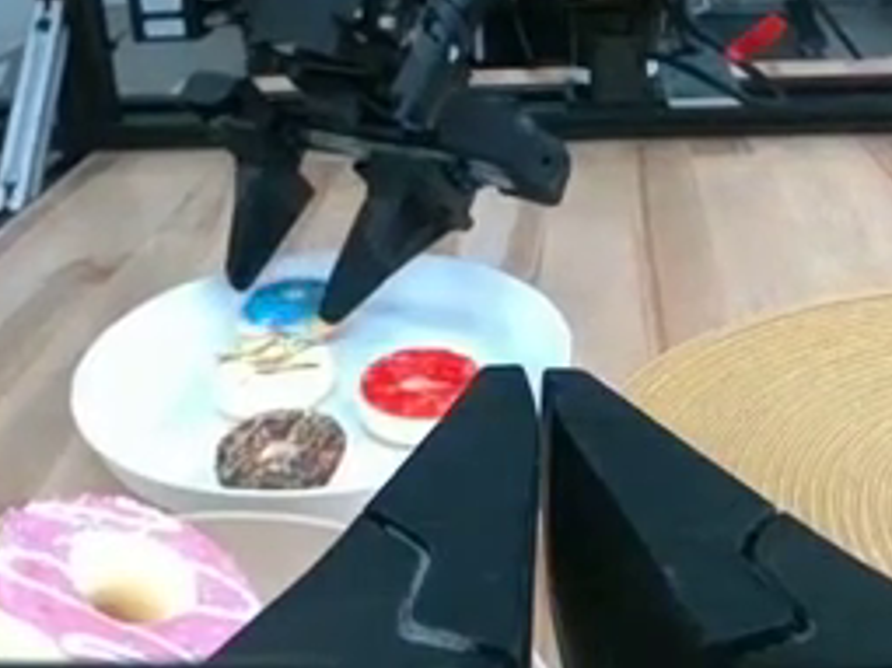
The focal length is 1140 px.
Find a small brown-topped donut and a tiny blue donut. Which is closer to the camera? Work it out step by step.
Small brown-topped donut: pixel (285, 445), depth ≈ 39.9 cm
Tiny blue donut: pixel (285, 306), depth ≈ 49.9 cm
Compare the depths: 39.9 < 49.9
Closer: small brown-topped donut
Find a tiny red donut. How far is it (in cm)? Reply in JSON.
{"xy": [418, 379], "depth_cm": 43.2}
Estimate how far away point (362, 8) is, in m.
0.459
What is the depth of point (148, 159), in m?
0.781
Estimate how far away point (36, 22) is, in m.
0.760
